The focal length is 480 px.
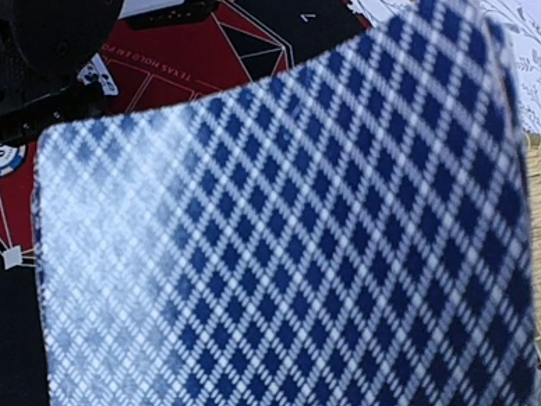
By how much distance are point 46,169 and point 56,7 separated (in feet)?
0.301

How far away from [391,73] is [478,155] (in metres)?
0.013

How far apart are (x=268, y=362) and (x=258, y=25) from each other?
0.374 metres

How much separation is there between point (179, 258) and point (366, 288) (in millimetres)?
21

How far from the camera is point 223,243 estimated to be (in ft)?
0.174

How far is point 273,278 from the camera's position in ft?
0.169

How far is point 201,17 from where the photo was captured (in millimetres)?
239

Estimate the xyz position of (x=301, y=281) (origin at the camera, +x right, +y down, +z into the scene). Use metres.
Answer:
(0.003, 0.008, 0.051)

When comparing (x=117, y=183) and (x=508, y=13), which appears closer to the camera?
(x=117, y=183)

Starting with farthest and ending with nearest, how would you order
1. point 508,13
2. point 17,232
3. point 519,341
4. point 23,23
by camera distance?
point 508,13
point 17,232
point 23,23
point 519,341

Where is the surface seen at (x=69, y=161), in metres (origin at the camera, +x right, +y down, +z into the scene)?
(-0.026, -0.005, 0.057)

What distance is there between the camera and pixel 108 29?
15.3 centimetres

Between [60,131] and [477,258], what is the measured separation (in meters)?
0.053

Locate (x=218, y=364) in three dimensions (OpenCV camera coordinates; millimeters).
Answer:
(-6, 18, 51)

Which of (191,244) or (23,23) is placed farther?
(23,23)

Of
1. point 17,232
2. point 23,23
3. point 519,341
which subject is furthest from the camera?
point 17,232

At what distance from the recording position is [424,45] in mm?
46

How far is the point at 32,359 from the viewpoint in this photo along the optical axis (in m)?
0.244

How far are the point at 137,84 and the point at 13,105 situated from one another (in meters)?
0.128

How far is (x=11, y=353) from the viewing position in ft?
0.794

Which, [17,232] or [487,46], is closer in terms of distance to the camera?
[487,46]

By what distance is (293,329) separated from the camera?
0.050 meters

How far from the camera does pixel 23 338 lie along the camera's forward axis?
247mm
